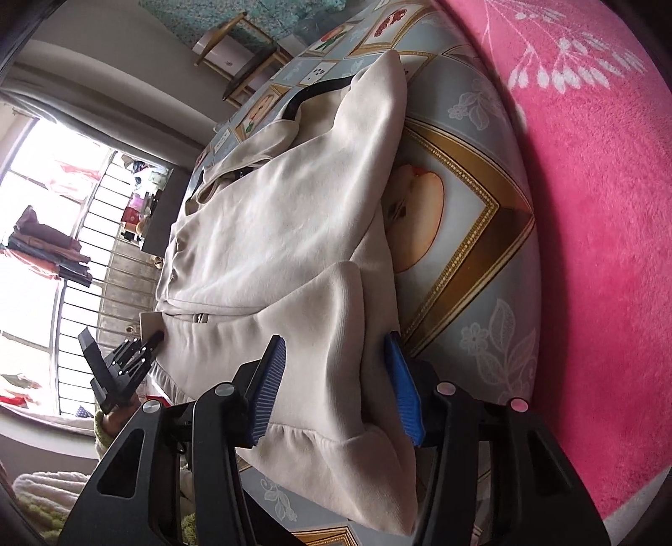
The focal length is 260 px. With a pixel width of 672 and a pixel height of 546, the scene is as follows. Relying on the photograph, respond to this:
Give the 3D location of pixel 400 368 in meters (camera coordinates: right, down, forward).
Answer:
(0.024, 0.031, 0.084)

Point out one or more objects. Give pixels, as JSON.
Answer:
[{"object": "pink blanket", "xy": [588, 209]}]

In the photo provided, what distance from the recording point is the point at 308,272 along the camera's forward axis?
0.148m

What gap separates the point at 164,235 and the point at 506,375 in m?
1.703

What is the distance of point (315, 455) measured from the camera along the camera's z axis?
11.8 cm

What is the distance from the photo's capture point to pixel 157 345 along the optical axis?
0.353 metres

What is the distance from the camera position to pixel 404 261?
12.2 centimetres

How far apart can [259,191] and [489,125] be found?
208 millimetres

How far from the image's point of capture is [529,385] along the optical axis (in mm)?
78

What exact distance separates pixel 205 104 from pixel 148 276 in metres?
1.801

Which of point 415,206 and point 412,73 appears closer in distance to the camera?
point 415,206

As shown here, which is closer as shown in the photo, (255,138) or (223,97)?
(255,138)

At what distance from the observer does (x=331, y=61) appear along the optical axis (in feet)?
0.933

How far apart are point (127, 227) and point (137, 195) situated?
0.228m

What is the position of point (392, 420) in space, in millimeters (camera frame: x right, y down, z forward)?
(24, 59, 94)

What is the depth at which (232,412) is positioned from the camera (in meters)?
0.066

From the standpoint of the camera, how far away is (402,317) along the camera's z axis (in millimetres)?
116

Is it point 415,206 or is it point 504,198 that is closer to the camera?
point 504,198
